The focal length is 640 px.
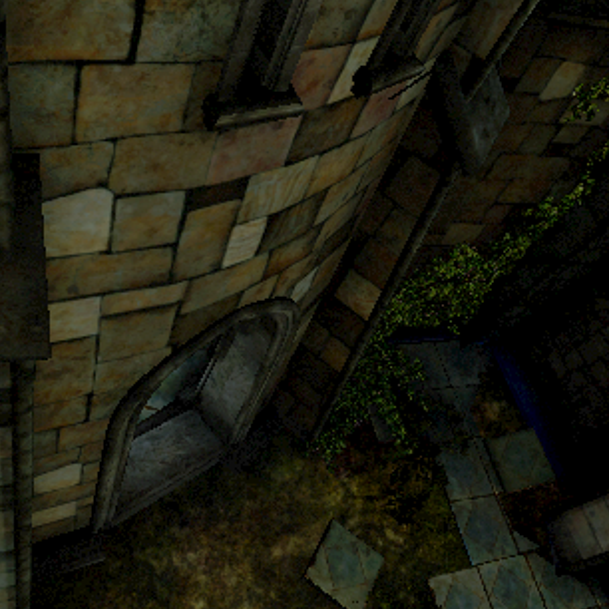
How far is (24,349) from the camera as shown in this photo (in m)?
2.96

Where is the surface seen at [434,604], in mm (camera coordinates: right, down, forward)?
(1585, 3621, 8529)

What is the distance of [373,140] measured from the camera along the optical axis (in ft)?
14.9

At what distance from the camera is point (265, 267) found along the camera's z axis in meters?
4.79

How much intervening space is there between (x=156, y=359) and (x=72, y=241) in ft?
5.48

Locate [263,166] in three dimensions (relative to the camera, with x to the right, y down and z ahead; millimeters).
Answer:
(-245, -835, 3679)

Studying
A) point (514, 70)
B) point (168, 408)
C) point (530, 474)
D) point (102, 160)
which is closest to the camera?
point (102, 160)

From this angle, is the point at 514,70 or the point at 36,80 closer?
the point at 36,80

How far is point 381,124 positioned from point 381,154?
0.57 m

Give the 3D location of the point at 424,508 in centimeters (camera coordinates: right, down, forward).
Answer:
(161, 269, 920)

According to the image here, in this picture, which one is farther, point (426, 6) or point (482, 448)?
point (482, 448)

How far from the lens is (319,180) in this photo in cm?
427

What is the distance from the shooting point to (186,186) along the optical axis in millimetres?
3432

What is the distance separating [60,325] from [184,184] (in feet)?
4.42

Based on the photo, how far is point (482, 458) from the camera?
9.87 m

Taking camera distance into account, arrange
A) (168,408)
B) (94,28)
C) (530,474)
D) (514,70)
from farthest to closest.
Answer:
(530,474) → (168,408) → (514,70) → (94,28)

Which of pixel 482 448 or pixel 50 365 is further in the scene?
pixel 482 448

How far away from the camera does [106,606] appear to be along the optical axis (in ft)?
24.7

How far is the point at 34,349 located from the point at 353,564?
643 centimetres

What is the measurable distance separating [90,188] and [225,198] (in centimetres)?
84

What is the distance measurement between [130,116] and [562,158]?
691 centimetres

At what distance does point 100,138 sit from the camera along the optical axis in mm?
2892

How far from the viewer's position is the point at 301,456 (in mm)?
9067
